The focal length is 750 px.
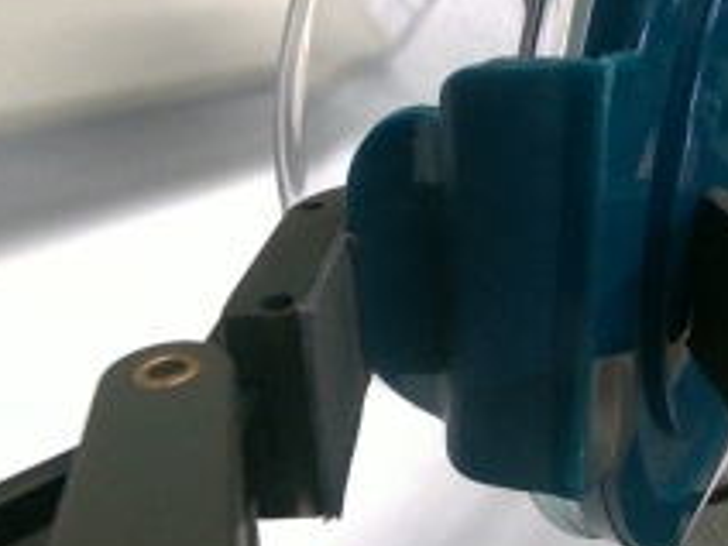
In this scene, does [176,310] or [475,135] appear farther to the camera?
[176,310]

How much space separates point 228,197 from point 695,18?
25.5cm

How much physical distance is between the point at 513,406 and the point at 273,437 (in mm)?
33

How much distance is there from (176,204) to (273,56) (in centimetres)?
10.5

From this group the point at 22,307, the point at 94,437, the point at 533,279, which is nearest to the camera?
the point at 94,437

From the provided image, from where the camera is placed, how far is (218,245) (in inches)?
12.23

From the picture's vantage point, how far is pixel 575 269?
0.293 ft

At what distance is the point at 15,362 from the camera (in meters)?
0.251

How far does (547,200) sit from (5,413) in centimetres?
20.4

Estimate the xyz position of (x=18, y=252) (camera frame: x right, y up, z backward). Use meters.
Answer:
(-0.114, 0.007, -0.273)

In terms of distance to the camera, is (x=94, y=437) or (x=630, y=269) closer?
(x=94, y=437)

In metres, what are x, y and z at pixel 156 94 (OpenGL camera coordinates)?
(-0.087, 0.077, -0.337)

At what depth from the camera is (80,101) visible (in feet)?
1.027

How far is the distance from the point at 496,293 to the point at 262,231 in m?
0.237

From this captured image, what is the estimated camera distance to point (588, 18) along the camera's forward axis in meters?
0.090

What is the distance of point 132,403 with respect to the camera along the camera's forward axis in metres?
0.075

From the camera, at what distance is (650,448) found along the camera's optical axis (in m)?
0.118

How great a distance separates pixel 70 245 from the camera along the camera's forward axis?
28.3 cm

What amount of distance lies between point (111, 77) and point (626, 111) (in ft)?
0.910

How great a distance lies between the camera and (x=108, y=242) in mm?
290

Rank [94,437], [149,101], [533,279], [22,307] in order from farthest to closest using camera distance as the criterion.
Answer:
[149,101] > [22,307] > [533,279] > [94,437]

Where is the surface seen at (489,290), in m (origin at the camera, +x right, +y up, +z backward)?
(0.016, -0.002, -0.096)

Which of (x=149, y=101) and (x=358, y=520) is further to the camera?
(x=149, y=101)
